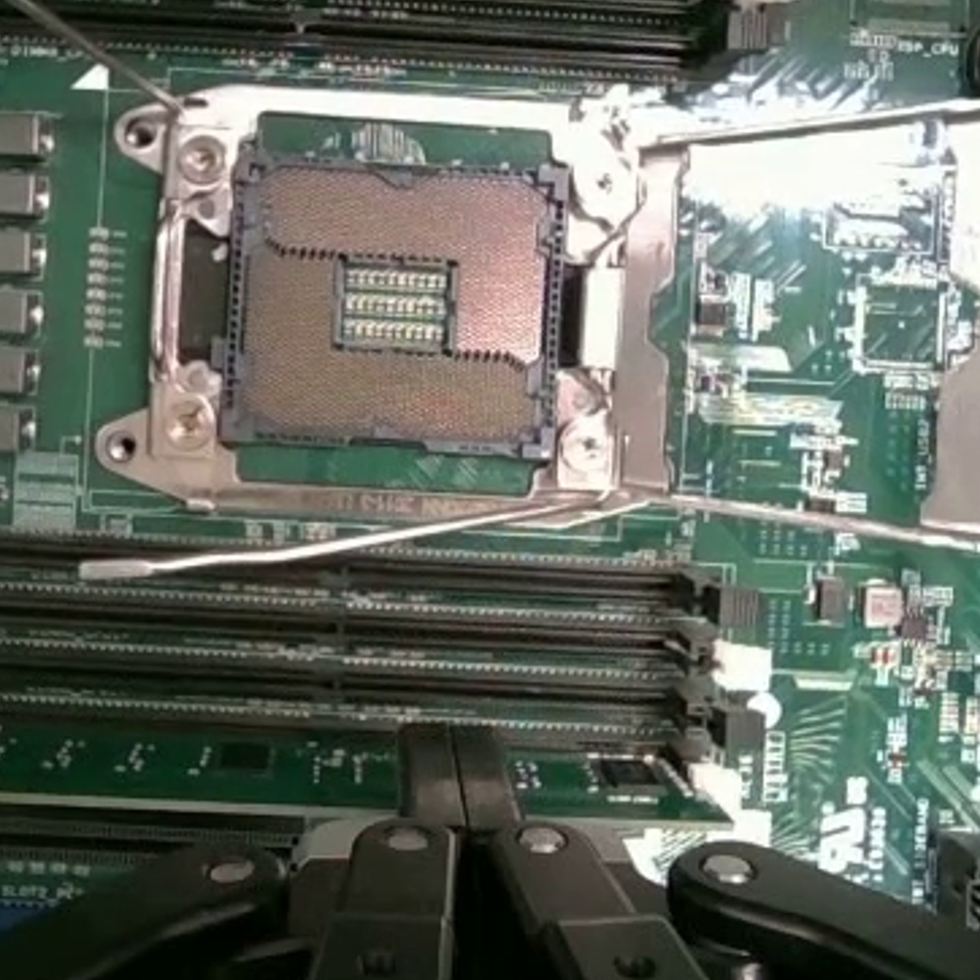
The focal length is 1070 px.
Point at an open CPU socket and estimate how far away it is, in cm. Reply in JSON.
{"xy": [361, 312], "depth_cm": 19.1}
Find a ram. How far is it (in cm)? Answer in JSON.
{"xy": [158, 762], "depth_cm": 17.7}
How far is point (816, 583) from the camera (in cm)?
19.4
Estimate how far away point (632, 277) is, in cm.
18.2
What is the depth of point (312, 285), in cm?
19.1
